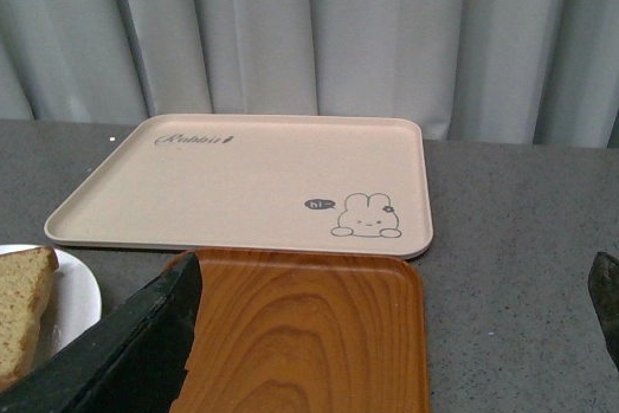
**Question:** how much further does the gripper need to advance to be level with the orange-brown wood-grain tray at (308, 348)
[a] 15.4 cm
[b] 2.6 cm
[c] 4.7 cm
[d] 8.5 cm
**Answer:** [a] 15.4 cm

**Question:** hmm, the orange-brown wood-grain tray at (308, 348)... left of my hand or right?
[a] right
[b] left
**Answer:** [b] left

